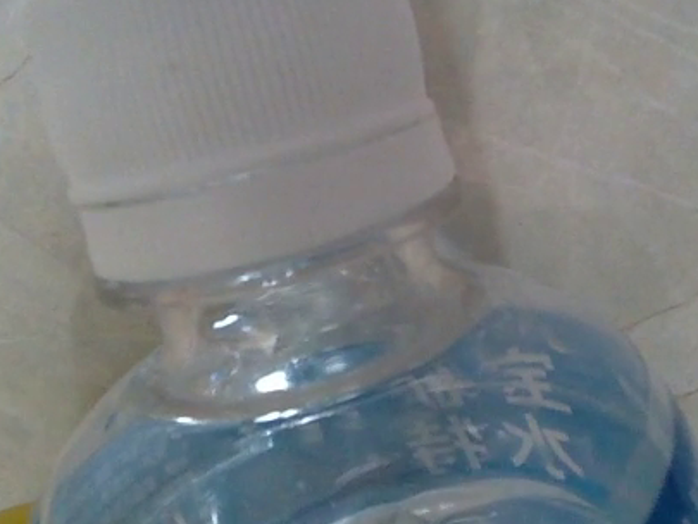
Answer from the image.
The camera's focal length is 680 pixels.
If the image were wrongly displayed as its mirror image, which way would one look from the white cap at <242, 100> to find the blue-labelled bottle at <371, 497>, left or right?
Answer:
left
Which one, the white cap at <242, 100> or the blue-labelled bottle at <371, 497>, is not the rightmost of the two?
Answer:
the white cap
